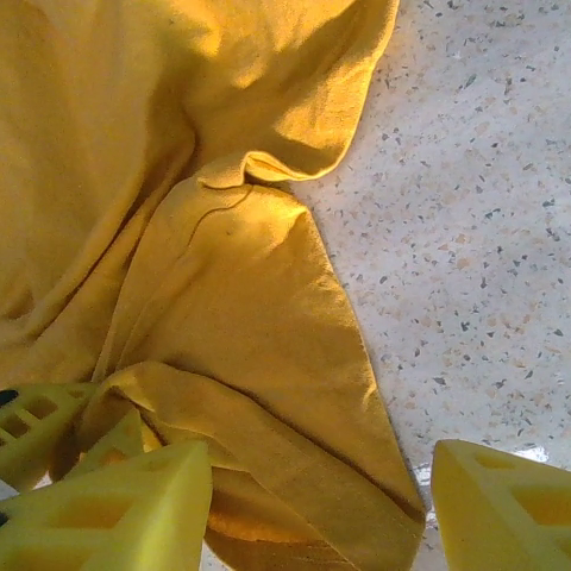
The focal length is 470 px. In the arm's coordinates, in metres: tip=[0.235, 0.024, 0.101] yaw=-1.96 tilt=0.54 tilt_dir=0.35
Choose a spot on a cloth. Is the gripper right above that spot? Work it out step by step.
Cloth: pixel (119, 246)
Going straight down, the gripper lands at: (410, 364)
Offset right in the picture: about -0.123 m
Offset up in the picture: about 0.047 m
Picture right, in the arm's axes = (cos(yaw), sin(yaw)) = (cos(-1.96), sin(-1.96)) = (-0.379, -0.925)
Picture up, in the arm's axes = (-sin(yaw), cos(yaw)) = (0.925, -0.379)
Move = offset right * picture right + offset up * picture up = -0.123 * (-0.379, -0.925) + 0.047 * (0.925, -0.379) = (0.090, 0.096) m
Target = tip + move = (0.235, 0.024) + (0.090, 0.096) = (0.325, 0.120) m
Length of the move = sqrt(0.090^2 + 0.096^2) = 0.132 m
Lined up (within 0.02 m)? 0.132 >= 0.02, so no
